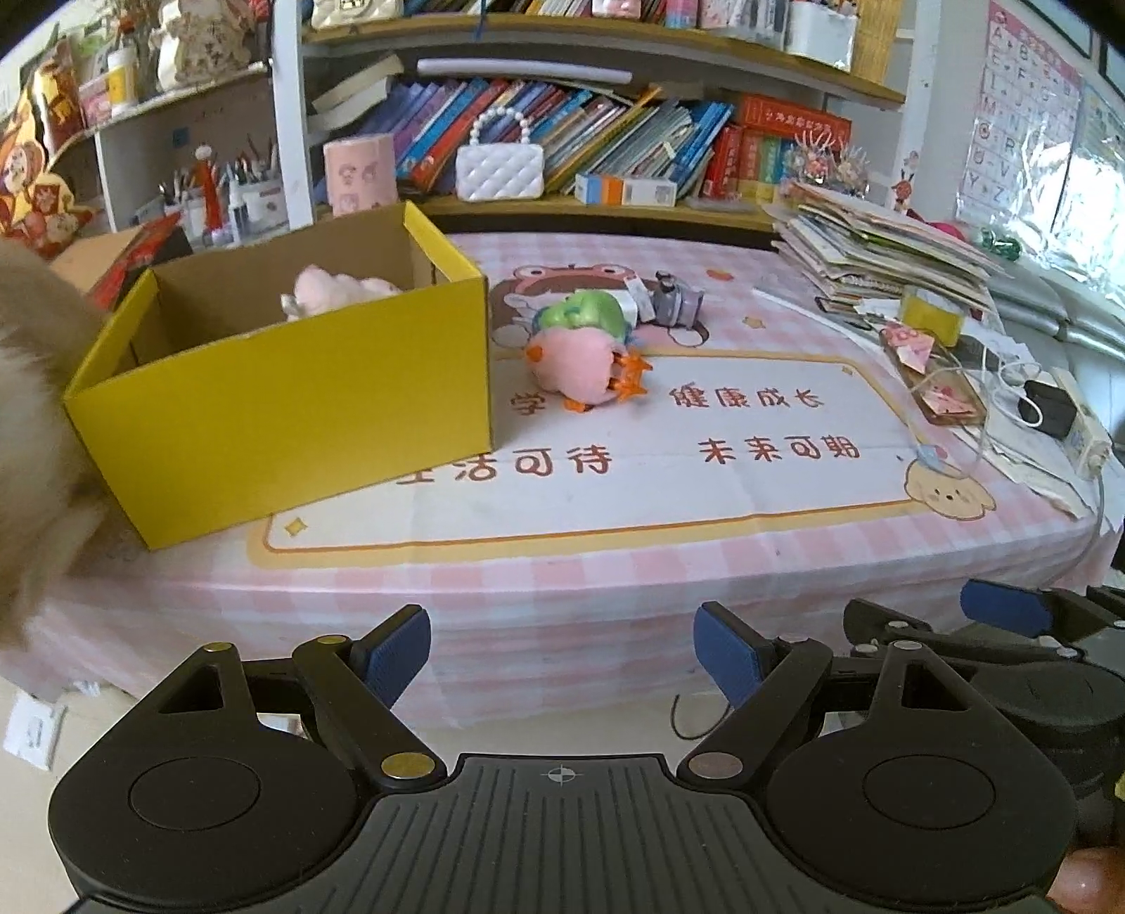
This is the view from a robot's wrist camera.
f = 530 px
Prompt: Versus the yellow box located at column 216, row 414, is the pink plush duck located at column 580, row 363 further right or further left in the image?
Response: right

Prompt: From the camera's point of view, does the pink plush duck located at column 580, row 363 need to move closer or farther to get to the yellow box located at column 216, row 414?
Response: closer

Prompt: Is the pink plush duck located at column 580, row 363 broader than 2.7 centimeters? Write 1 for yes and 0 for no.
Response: 1

